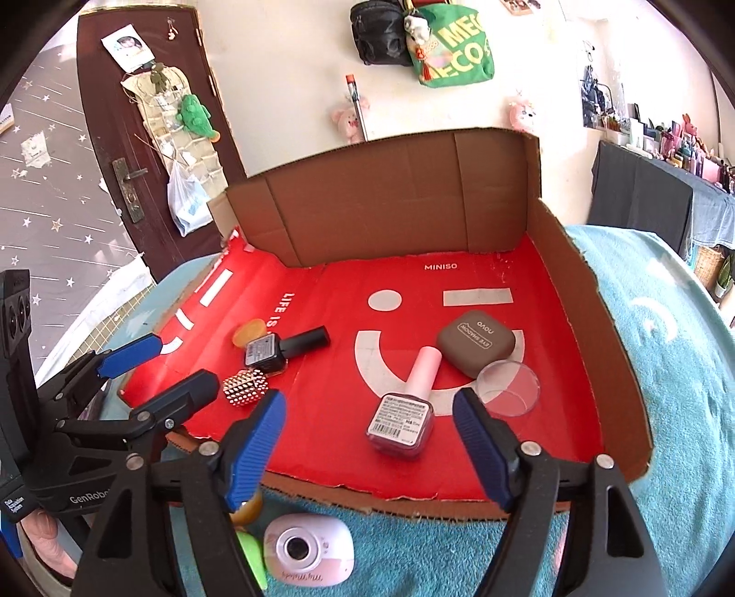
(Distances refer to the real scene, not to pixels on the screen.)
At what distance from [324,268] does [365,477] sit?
0.251m

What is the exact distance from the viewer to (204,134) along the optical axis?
0.878 m

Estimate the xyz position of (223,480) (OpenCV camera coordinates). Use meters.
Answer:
(-0.041, 0.046, 0.063)

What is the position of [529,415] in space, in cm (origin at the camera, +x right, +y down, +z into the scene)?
(10.1, 6.1, 14.8)

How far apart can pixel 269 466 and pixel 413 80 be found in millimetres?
1328

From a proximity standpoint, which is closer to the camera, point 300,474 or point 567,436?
point 567,436

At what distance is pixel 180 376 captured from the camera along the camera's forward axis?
22.5cm

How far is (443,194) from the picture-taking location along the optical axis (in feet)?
0.837

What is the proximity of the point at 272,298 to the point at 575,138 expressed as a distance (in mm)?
1453

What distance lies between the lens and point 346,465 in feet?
0.514

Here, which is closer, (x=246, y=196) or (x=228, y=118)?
(x=246, y=196)

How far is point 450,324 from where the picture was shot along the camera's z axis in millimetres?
201

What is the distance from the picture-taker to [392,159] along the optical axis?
241 millimetres

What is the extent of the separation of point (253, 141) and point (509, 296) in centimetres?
146.9

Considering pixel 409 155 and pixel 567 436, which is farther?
pixel 409 155

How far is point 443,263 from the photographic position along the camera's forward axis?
11.48 inches

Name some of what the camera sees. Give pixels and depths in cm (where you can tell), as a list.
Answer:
- brown eyeshadow case (476, 342): 18.2 cm
- pink nail polish bottle (402, 420): 15.2 cm
- clear round lid (508, 386)
- teal cloth (666, 368)

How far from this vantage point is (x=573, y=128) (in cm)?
80.9
